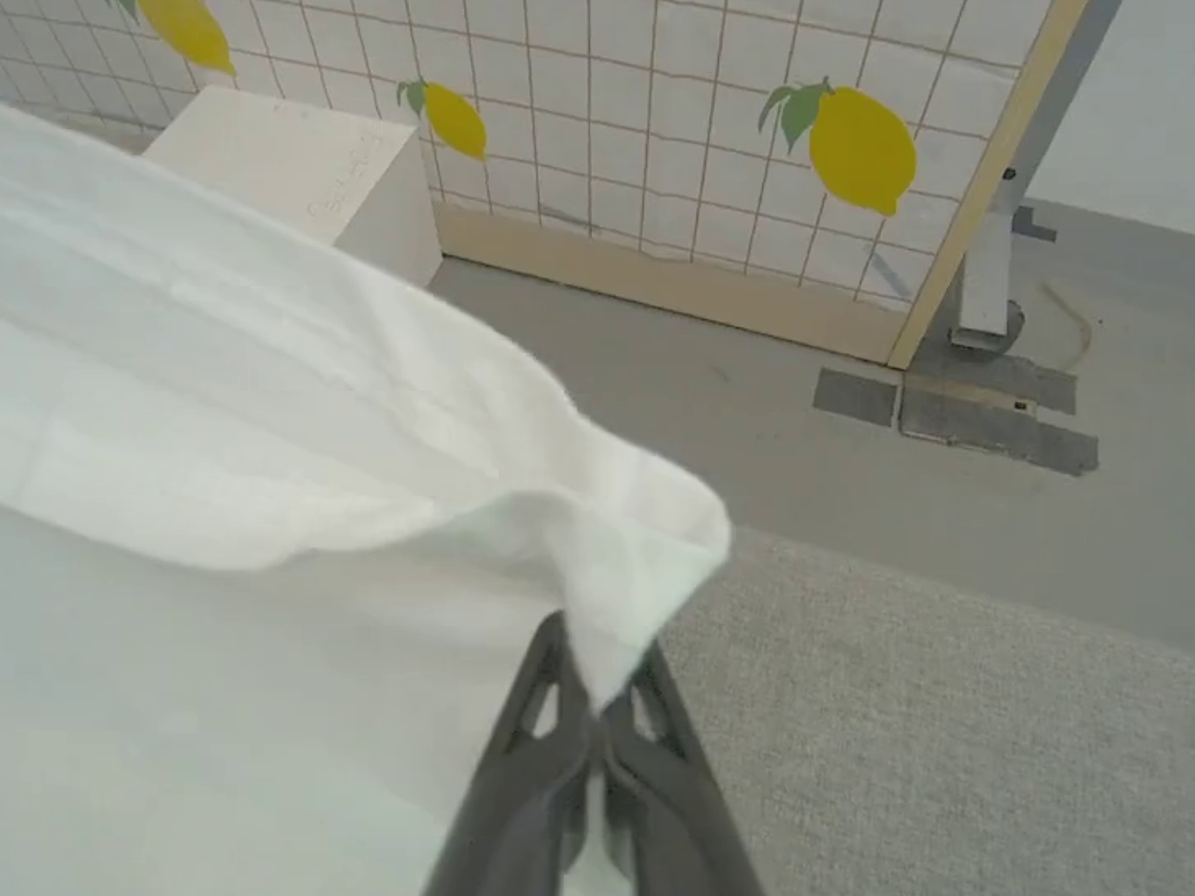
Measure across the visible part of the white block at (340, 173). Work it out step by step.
Actual size ≈ 24.2 cm
Edges: (190, 106), (432, 214)
Size in pixels = √((432 − 190)² + (214 − 106)²) = 265 px
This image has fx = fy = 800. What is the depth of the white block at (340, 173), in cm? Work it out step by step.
Depth = focal length × actual size / size in pixels = 800 × 24.2 / 265 = 73.1 cm
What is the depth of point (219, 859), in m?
0.20
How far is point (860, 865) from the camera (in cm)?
20.5
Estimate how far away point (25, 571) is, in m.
0.24
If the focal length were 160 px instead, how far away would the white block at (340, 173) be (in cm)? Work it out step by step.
Depth = focal length × actual size / size in pixels = 160 × 24.2 / 265 = 14.6 cm
